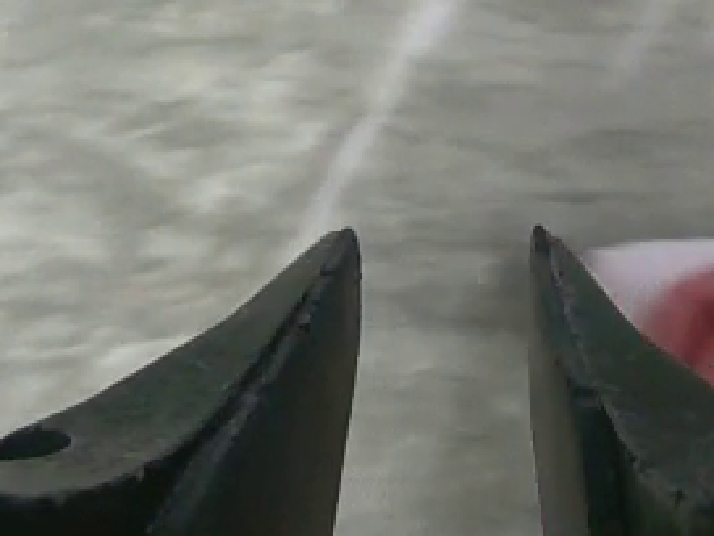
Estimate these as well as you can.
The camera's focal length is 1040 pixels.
Distance of pixel x=465, y=424 from camera < 11 centimetres? Yes or no?
no
how much farther is pixel x=363, y=463 compared to pixel x=303, y=500
Answer in a sentence.
From the viewpoint, pixel x=363, y=463 is farther than pixel x=303, y=500 by approximately 10.5 centimetres.
Depth reading at pixel x=381, y=85? Answer in a sentence.
The distance from the camera to pixel x=381, y=85 is 20.7 centimetres.
Report the depth value at pixel x=45, y=382. Answer in a sentence.
The distance between the camera and pixel x=45, y=382 comes out to 20.8 centimetres.
What is the distance between the camera and pixel x=66, y=311? Answer in a sentence.
In this image, the depth of pixel x=66, y=311 is roughly 20.6 centimetres.
